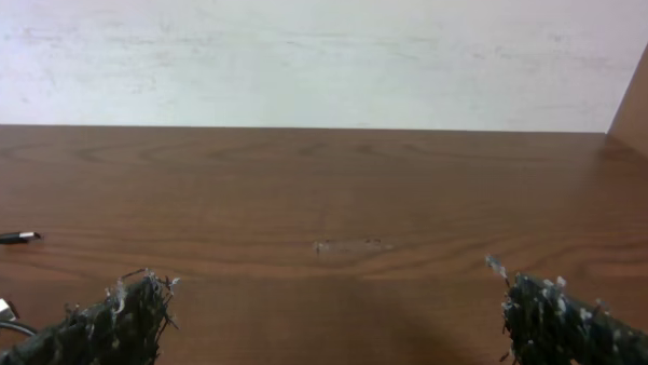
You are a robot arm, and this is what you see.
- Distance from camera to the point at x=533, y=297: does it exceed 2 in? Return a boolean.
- true
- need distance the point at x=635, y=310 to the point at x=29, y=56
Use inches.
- Best guess: 32.8 in.
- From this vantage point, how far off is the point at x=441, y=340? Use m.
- I'd estimate 0.273 m.
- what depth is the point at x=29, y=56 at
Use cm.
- Looks like 54.4 cm.
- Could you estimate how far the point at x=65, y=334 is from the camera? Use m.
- Maybe 0.064 m.
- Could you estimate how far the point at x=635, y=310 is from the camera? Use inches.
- The depth is 11.9 in.
